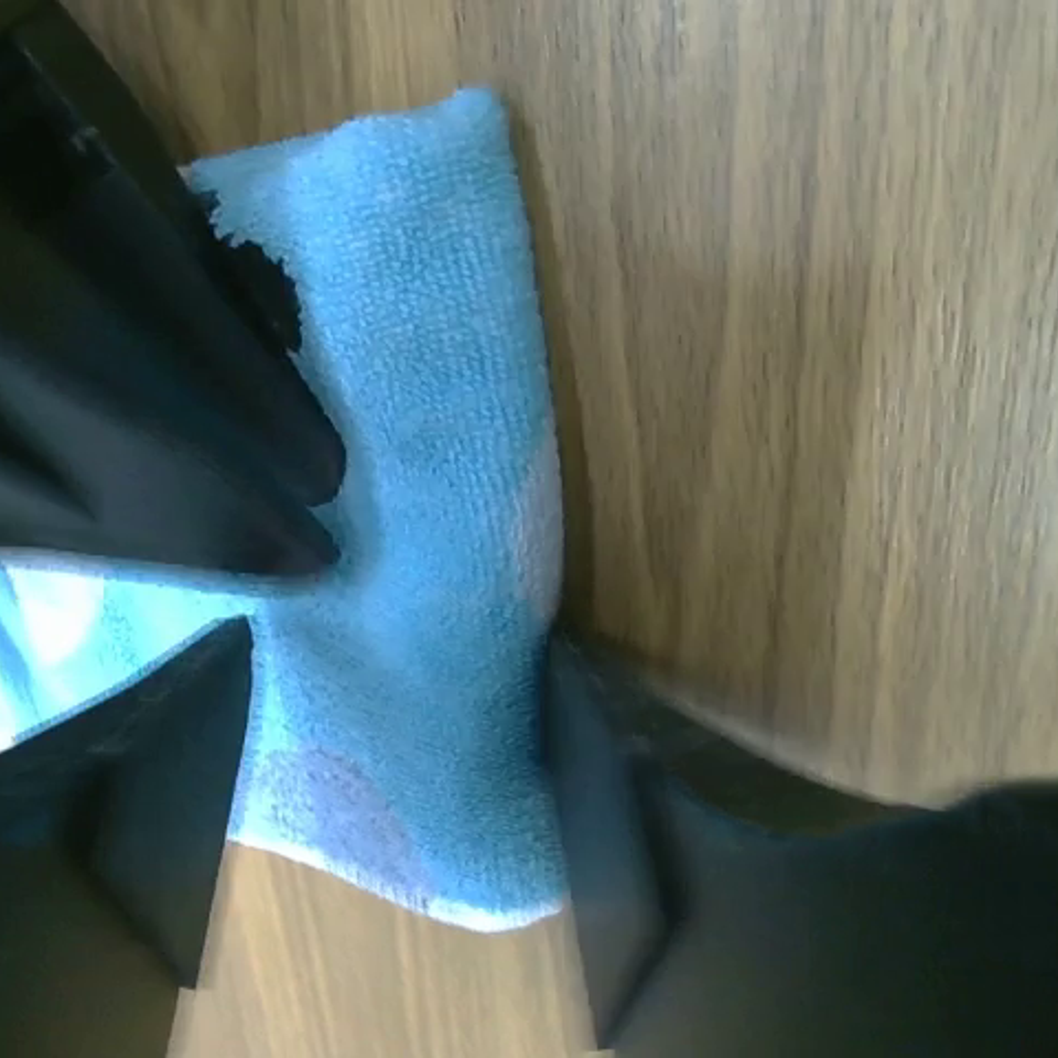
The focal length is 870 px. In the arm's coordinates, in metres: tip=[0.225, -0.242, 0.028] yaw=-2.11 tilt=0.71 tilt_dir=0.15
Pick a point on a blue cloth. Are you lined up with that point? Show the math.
Blue cloth: pixel (389, 772)
Spot straight below the gripper: (393, 635)
Offset right in the picture ≈ 0.002 m
Offset up in the picture ≈ -0.025 m
Picture right, in the arm's axes = (cos(yaw), sin(yaw)) = (cos(-2.11), sin(-2.11)) = (-0.513, -0.858)
Picture up, in the arm's axes = (-sin(yaw), cos(yaw)) = (0.858, -0.513)
Move = offset right * picture right + offset up * picture up = 0.002 * (-0.513, -0.858) + (-0.025) * (0.858, -0.513) = (-0.022, 0.011) m
Goal = tip + move = (0.225, -0.242) + (-0.022, 0.011) = (0.203, -0.231) m
Length of the move = sqrt((-0.022)^2 + 0.011^2) = 0.025 m
Lined up (within 0.02 m)? 0.025 >= 0.02, so no
